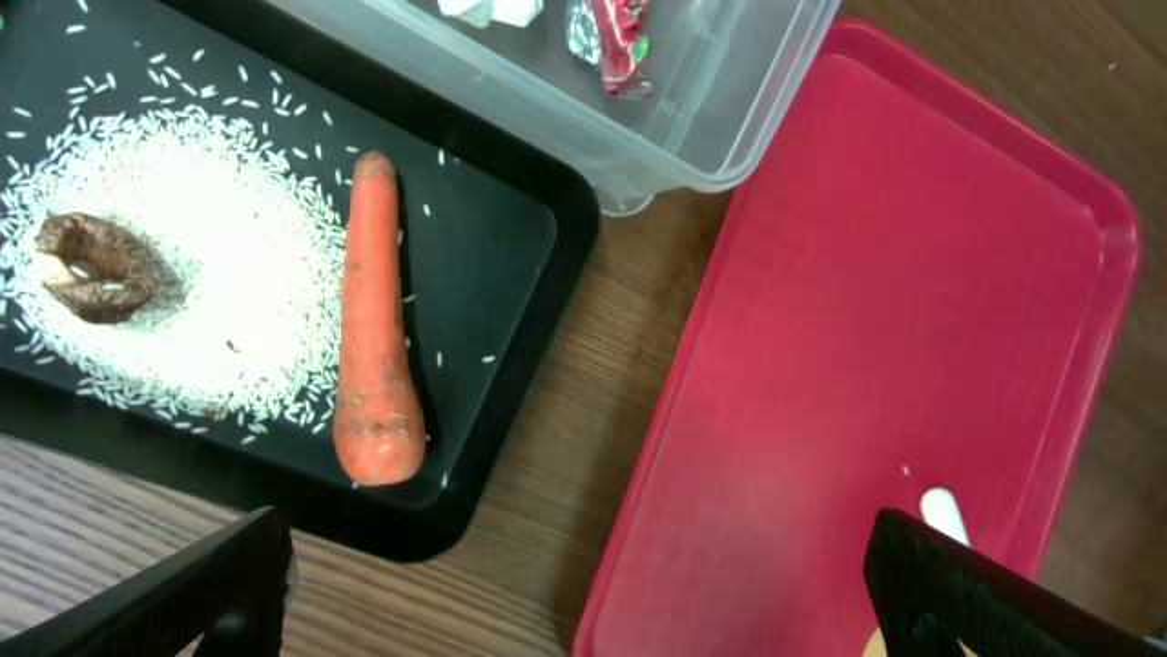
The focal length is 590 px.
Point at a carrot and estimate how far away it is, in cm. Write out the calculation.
Location: (378, 435)
Edge pixels: (379, 154), (379, 484)
Apparent size = 484 - 154 = 330 px
Actual size ≈ 14.5 cm
Depth = focal length × actual size / apparent size = 590 × 14.5 / 330 = 25.9 cm
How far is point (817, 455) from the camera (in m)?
0.351
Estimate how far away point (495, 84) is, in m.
0.206
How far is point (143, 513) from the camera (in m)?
0.256
